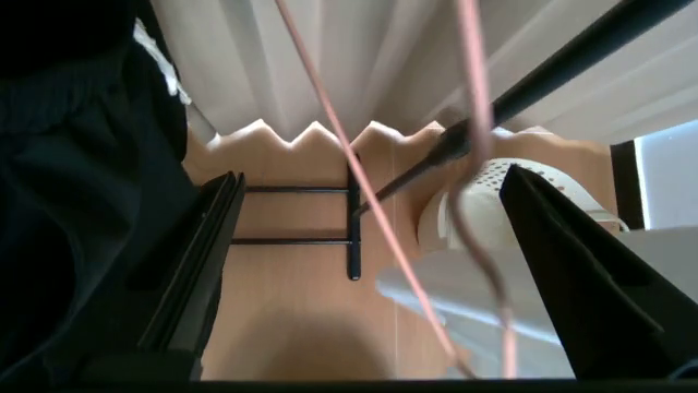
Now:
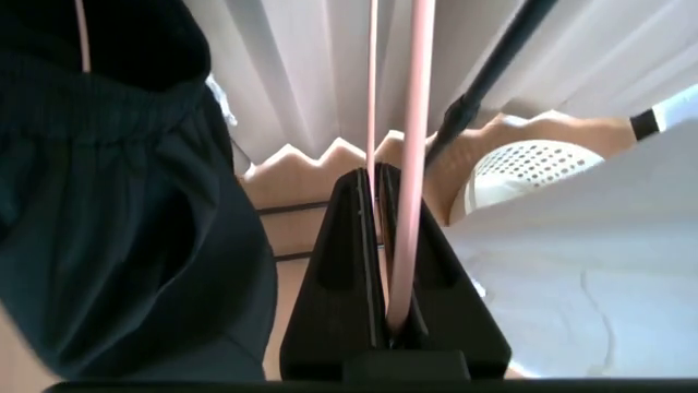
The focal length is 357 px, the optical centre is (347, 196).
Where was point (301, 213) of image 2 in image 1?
[267, 195]
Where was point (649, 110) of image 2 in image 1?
[630, 141]
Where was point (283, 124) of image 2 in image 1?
[256, 99]
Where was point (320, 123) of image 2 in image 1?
[295, 107]
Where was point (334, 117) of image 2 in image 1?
[312, 102]
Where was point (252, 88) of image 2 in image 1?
[224, 55]
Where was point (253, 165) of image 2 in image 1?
[218, 135]
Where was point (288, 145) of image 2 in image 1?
[260, 121]
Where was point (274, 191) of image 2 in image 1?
[238, 168]
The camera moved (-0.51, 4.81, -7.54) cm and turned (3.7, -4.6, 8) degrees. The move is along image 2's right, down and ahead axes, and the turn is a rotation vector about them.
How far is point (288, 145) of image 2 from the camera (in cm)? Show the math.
In image 1: (260, 121)
Lens distortion: small
Without the rotation = (260, 121) rotated by (-3.7, 4.6, -8) degrees = (283, 156)
Disparity in y = 156 - 145 = 11 px
Pixels from centre = 156 - 196 = -40 px
Depth = (focal length * move down - pixels from centre * move ahead) / disparity = (357 * 4.81 - (-40) * (-7.54)) / 11 = (1717.17 - 301.6) / 11 = 1415.57 / 11 = 128.7 cm
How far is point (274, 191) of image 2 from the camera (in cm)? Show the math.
In image 1: (238, 168)
Lens distortion: small
Without the rotation = (238, 168) rotated by (-3.7, 4.6, -8) degrees = (268, 205)
Disparity in y = 205 - 191 = 14 px
Pixels from centre = 205 - 196 = 9 px
Depth = (focal length * move down - pixels from centre * move ahead) / disparity = (357 * 4.81 - 9 * (-7.54)) / 14 = (1717.17 - (-67.86)) / 14 = 1785.03 / 14 = 127.5 cm
